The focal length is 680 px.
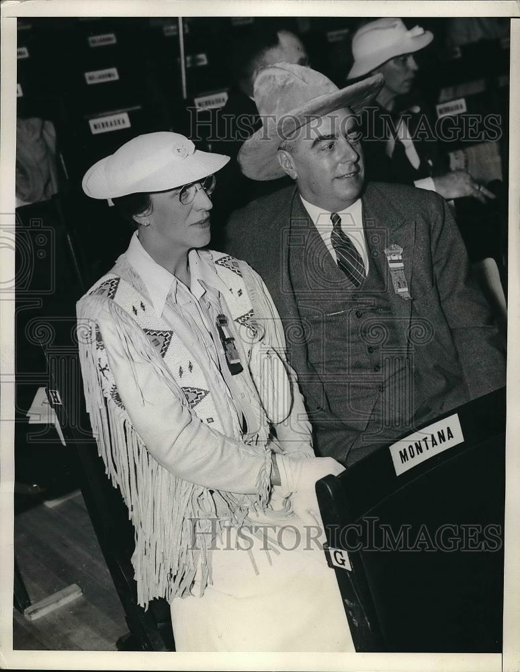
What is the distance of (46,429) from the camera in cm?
177

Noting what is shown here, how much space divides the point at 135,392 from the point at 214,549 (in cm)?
45

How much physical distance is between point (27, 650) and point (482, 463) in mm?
1281

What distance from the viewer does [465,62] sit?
2158 mm

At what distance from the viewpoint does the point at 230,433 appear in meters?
1.60

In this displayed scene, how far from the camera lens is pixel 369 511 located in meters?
1.41

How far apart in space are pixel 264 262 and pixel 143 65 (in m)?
1.07

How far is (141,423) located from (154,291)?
0.31m

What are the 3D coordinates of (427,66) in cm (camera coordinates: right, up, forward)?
(49, 78, 196)

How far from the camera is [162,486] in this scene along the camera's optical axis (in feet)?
5.26

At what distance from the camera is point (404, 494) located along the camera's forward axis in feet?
5.02

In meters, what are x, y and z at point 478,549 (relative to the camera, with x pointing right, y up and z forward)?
(0.57, -0.55, 1.75)

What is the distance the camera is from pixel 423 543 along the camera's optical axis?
5.55 feet

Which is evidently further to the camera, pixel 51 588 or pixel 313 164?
pixel 51 588

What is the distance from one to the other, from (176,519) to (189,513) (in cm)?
3

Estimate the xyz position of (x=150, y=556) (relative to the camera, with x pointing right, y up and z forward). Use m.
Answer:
(-0.27, -0.54, 1.65)

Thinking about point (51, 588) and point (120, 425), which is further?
point (51, 588)

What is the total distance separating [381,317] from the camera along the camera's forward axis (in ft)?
5.48

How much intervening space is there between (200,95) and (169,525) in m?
1.12

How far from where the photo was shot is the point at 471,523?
1.74 meters
